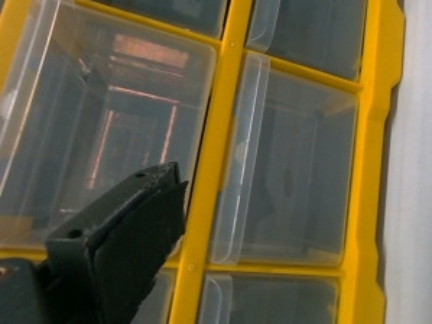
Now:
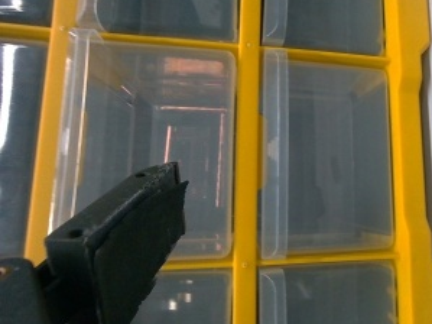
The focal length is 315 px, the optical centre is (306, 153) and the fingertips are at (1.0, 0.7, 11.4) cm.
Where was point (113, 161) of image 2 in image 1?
[58, 137]
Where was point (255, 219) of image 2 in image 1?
[210, 221]
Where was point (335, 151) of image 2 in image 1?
[292, 164]
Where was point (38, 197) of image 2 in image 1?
out of view
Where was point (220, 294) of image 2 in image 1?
[159, 295]
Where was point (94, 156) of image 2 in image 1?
[41, 128]
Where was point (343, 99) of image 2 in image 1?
[309, 115]
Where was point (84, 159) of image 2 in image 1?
[26, 127]
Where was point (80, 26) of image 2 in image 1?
out of view
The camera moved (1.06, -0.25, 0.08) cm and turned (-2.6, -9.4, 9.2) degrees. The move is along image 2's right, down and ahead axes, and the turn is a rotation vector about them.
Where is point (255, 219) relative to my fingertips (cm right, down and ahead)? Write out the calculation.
Match in image 1: (210, 221)
Lens distortion: small
Without the rotation = (210, 221) rotated by (2.6, 9.4, -9.2) degrees = (275, 214)
Parallax in x = 275 - 255 = 20 px
Pixels from centre = 275 - 306 = -31 px
Depth = (focal length * move right - pixels from centre * move ahead) / parallax = (315 * 1.06 - (-31) * 0.08) / 20 = (333.9 - (-2.48)) / 20 = 336.38 / 20 = 16.8 cm
Right of the camera = (x - centre x) * depth / focal length = (255 - 306) * 16.8 / 315 = -2.7 cm
Down from the camera = (y - centre y) * depth / focal length = (219 - 153) * 16.8 / 315 = 3.5 cm
From the fingertips = (right, down, depth) - fingertips = (-2.7, 3.5, 16.8) - (1.0, 0.7, 11.4) = (-3.7, 2.8, 5.4) cm
Between the fingers? no
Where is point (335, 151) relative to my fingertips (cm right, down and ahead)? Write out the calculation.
Match in image 1: (292, 164)
Lens distortion: small
Without the rotation = (292, 164) rotated by (2.6, 9.4, -9.2) degrees = (344, 148)
Parallax in x = 344 - 335 = 9 px, too small to triangulate
Depth by eye ~ 18.9 cm
Right of the camera = (x - centre x) * depth / focal length = (335 - 306) * 18.9 / 315 = 1.7 cm
Down from the camera = (y - centre y) * depth / focal length = (151 - 153) * 18.9 / 315 = -0.1 cm
From the fingertips = (right, down, depth) - fingertips = (1.7, -0.1, 18.9) - (1.0, 0.7, 11.4) = (0.7, -0.8, 7.5) cm
Between the fingers? no
